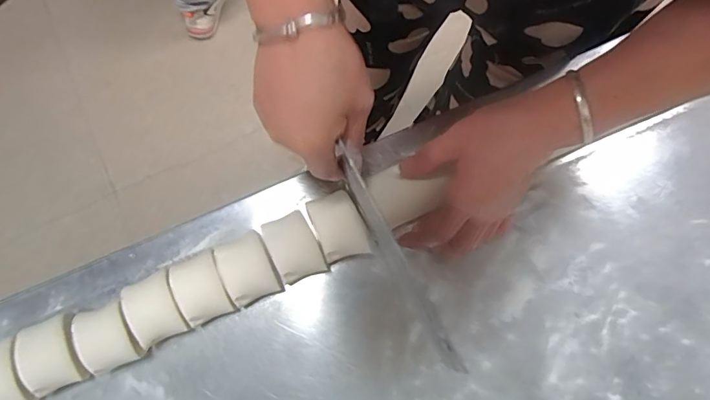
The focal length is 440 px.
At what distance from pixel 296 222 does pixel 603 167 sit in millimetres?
286

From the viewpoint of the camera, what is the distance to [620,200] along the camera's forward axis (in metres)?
0.407

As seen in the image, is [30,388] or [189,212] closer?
[30,388]

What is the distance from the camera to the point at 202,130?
120.9cm

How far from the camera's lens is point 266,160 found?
1161 mm

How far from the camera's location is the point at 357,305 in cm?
39.4

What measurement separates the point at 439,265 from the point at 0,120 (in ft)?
4.505

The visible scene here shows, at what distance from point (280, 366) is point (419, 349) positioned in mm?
121

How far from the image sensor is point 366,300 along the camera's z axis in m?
0.394

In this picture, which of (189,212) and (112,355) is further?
(189,212)

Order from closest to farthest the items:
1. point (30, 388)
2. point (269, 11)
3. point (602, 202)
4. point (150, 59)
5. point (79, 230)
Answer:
point (269, 11)
point (30, 388)
point (602, 202)
point (79, 230)
point (150, 59)

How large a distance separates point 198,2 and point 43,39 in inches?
20.62

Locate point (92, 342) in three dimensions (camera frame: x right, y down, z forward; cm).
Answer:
(-21.1, 11.4, 35.6)

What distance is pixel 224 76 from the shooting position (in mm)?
1237

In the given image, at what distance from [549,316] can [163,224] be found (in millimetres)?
995

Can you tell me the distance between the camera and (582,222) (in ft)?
1.325

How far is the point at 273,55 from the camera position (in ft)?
0.921

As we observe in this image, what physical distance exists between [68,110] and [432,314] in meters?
1.252

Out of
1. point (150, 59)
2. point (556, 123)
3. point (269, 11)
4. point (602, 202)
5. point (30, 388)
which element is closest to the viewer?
point (269, 11)

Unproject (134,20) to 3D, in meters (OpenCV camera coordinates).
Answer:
(-0.637, -0.519, 1.281)

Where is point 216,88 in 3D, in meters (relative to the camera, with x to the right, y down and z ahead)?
(-0.384, -0.309, 1.233)

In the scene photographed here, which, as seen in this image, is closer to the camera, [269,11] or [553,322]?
[269,11]

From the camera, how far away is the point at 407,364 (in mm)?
380
